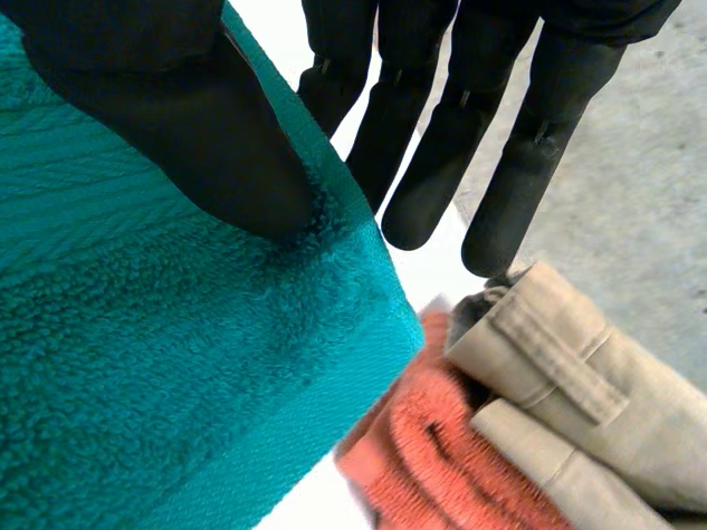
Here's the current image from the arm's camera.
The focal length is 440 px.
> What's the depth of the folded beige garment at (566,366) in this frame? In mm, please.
160 millimetres
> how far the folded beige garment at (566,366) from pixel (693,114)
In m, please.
0.450 metres
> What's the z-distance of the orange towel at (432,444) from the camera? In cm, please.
17.7 centimetres
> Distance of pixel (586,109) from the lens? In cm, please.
49.3 centimetres
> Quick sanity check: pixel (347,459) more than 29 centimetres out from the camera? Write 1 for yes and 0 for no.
0
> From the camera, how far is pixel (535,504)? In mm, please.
163 millimetres
